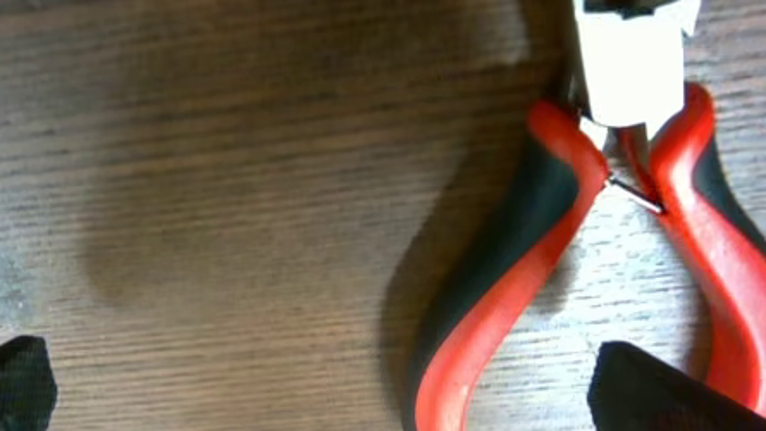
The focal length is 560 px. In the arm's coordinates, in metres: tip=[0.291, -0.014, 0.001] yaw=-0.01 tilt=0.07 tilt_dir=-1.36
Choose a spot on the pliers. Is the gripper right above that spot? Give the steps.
Pliers: pixel (622, 183)
Where the gripper would land: (318, 316)
Gap right in the image ≈ 0.047 m
Gap up in the image ≈ 0.032 m
Image right, in the arm's axes = (cos(yaw), sin(yaw)) = (cos(-0.01), sin(-0.01)) = (1.000, -0.010)
Image up, in the arm's axes = (-sin(yaw), cos(yaw)) = (0.010, 1.000)
Move = gap right × image right + gap up × image up = 0.047 × (1.000, -0.010) + 0.032 × (0.010, 1.000) = (0.047, 0.032) m
Target = tip + move = (0.291, -0.014) + (0.047, 0.032) = (0.338, 0.018) m
Length of the move = √(0.047² + 0.032²) = 0.057 m
Lined up (within 0.02 m)? 0.057 ≥ 0.02, so no
